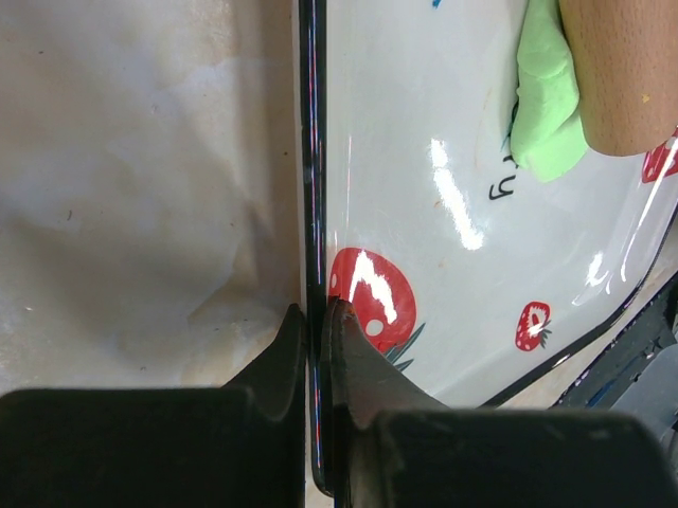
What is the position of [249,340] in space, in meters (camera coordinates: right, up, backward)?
(-0.029, -0.028, -0.147)

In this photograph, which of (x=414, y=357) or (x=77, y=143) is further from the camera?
(x=414, y=357)

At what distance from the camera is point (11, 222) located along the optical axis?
93 millimetres

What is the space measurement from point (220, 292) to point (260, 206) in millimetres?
28

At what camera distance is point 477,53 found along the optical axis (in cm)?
14.8

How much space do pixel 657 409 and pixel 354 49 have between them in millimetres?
720

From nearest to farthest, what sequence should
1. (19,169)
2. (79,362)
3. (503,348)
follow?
(19,169)
(79,362)
(503,348)

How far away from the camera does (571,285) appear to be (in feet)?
0.91

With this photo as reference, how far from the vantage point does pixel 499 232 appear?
0.668 feet

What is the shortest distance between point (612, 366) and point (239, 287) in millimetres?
401

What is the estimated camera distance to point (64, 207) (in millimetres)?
98

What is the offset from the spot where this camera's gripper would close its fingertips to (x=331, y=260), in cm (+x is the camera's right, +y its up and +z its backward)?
(0.3, 1.7, -0.1)

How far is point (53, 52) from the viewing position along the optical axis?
85 millimetres

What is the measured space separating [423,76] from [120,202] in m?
0.09

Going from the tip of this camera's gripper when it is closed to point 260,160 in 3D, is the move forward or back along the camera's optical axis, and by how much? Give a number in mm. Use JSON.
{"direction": "back", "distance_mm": 28}

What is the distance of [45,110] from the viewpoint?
0.289ft

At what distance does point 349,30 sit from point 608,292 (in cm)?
28.9

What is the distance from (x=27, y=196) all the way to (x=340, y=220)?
8.4 centimetres

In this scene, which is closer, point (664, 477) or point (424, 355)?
point (664, 477)

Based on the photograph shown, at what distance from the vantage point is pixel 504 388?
287 mm

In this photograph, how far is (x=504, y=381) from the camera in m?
0.28

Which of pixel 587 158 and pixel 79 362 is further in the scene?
pixel 587 158

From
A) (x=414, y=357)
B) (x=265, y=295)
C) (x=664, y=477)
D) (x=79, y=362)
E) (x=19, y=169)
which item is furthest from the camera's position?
(x=414, y=357)

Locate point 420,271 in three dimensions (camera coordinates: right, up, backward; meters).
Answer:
(0.032, -0.007, -0.181)

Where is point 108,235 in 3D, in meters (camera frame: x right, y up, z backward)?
(-0.055, 0.004, -0.106)

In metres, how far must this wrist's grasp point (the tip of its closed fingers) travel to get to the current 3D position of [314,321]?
0.01

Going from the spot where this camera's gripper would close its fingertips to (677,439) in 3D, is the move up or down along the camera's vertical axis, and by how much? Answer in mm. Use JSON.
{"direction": "down", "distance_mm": 302}
